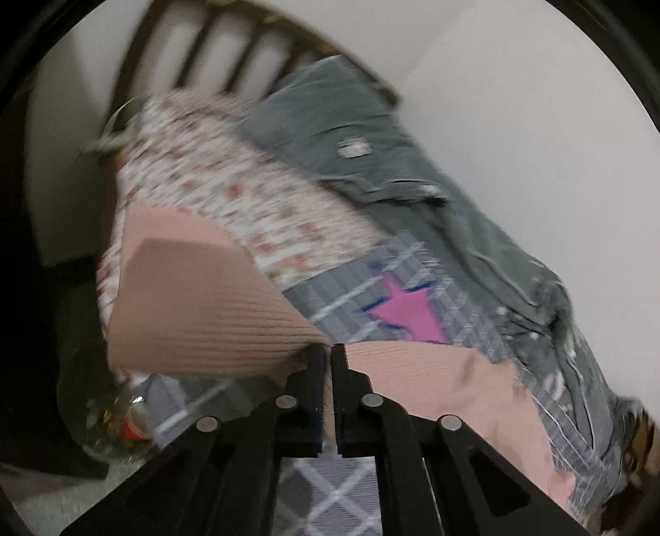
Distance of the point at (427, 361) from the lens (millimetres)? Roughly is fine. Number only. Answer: 270
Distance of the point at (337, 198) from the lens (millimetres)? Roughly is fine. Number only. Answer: 514
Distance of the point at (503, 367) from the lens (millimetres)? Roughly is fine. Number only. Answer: 377
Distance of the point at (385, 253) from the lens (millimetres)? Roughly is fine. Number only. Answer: 403
